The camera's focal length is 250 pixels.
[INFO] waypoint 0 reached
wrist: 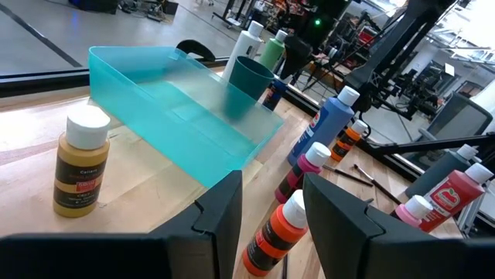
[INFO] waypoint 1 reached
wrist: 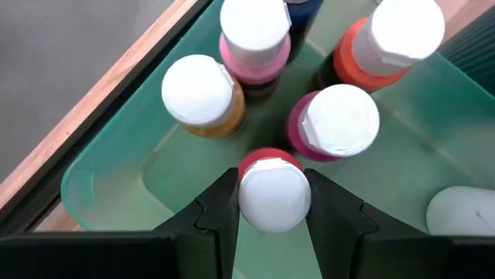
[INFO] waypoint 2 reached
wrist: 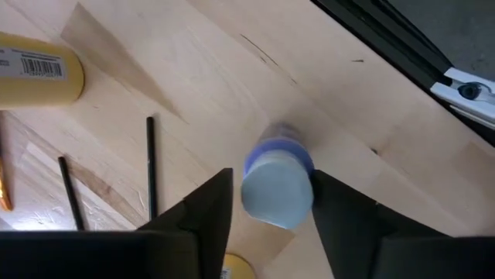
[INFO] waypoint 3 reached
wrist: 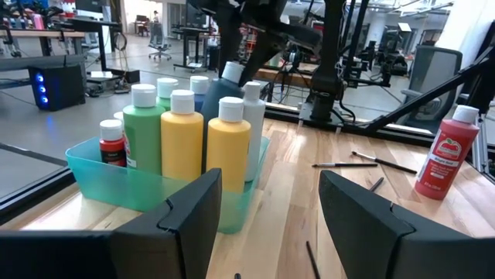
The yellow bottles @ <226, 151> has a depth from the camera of 287 mm.
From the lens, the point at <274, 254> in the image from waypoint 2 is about 210 mm away.
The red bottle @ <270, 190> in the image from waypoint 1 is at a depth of 92 mm.
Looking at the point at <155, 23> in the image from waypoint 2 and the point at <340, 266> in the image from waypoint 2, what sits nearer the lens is the point at <340, 266> in the image from waypoint 2.
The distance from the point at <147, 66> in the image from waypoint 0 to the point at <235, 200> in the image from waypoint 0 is 438 mm.
